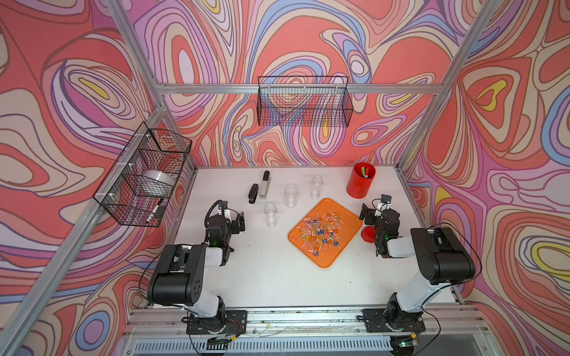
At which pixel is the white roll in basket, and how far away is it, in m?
(151, 182), 0.711 m
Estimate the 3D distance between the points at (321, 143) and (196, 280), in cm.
89.4
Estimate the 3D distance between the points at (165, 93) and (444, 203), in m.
1.276
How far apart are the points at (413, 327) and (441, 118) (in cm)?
84.7
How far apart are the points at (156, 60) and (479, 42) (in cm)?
118.0
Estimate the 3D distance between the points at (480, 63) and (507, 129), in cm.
27.8
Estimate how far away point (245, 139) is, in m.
1.128
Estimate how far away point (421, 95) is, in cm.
96.1
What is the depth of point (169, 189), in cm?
73.8
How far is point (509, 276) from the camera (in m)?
0.656
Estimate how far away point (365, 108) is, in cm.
101.0
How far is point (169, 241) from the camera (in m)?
0.984
